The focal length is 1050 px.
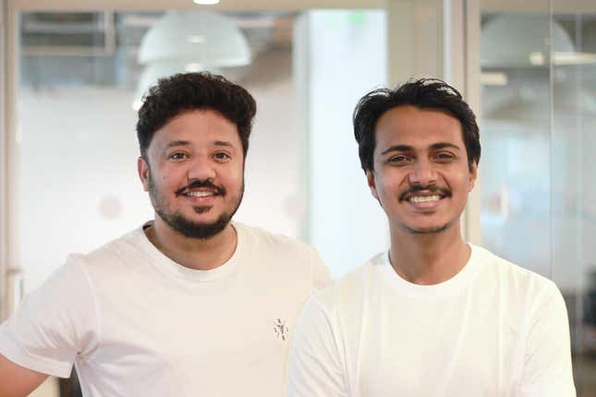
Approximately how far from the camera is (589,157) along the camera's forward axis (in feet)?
9.70

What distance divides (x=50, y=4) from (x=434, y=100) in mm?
2273

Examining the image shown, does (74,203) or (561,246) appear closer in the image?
(561,246)

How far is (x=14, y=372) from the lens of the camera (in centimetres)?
241

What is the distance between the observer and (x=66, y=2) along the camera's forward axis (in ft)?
13.1

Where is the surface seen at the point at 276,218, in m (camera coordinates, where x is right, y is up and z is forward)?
(-0.09, -0.08, 4.44)

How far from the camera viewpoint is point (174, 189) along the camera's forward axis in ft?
7.97

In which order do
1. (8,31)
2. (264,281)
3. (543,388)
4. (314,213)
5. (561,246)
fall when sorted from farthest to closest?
(314,213) > (8,31) > (561,246) > (264,281) > (543,388)

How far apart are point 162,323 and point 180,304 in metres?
0.06

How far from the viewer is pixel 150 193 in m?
2.53

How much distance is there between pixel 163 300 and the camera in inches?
96.2

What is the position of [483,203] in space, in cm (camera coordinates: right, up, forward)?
(62, -2, 351)

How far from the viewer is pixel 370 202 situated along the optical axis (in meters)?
4.87

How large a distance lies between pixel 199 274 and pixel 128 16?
2061mm

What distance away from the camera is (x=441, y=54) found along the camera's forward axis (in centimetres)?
370

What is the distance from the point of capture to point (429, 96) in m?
2.13

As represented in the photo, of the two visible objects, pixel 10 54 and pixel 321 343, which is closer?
pixel 321 343

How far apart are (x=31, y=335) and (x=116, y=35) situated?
2.21 metres

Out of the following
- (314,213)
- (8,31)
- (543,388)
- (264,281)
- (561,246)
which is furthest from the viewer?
(314,213)

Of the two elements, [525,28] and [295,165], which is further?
[295,165]

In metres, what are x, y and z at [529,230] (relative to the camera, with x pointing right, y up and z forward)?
(0.72, -0.10, 3.26)

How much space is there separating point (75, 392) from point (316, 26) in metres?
1.99

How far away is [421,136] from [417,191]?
125mm
